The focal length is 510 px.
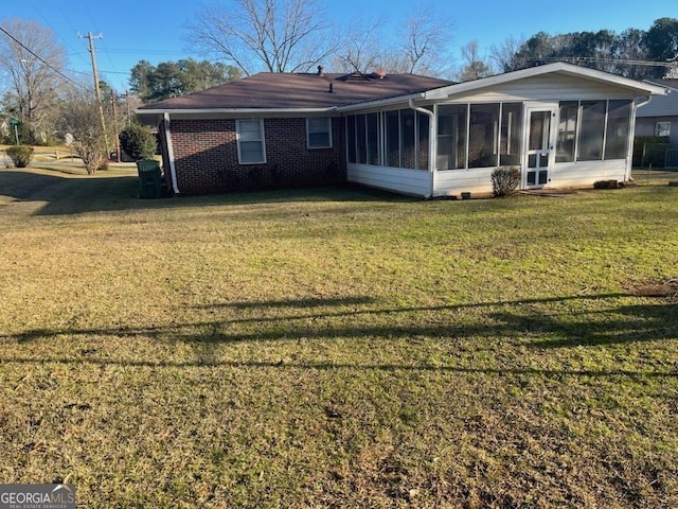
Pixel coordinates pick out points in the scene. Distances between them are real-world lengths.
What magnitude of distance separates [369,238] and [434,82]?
13.7 metres

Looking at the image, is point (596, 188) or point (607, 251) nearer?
point (607, 251)

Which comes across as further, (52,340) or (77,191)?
(77,191)

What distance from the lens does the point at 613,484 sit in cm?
244

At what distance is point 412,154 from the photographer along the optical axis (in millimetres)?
12711

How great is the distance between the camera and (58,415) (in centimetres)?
320

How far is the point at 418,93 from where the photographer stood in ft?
36.6

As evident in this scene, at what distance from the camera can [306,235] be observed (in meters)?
8.43

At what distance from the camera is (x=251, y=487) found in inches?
98.5

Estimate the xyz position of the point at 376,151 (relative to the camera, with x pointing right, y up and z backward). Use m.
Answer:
(1.07, 2.94, -14.45)

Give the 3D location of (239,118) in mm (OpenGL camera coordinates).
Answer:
(-2910, 3999, -14906)

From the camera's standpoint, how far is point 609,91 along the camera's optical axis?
13.1 metres

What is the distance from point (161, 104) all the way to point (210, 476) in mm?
13431

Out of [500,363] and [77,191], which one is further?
[77,191]

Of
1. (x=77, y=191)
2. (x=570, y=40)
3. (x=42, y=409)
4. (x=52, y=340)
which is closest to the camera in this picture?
(x=42, y=409)

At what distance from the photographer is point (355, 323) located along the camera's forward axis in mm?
4527

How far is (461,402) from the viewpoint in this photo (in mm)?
3211

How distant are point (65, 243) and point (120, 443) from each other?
21.2 feet

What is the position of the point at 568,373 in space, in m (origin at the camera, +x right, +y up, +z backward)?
(1.59, -0.83, -3.51)

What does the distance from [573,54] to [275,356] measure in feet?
197

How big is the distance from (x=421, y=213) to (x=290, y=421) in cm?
768

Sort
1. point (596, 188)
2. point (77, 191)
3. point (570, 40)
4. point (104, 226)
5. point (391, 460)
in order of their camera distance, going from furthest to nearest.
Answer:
1. point (570, 40)
2. point (77, 191)
3. point (596, 188)
4. point (104, 226)
5. point (391, 460)

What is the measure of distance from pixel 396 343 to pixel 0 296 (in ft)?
14.4
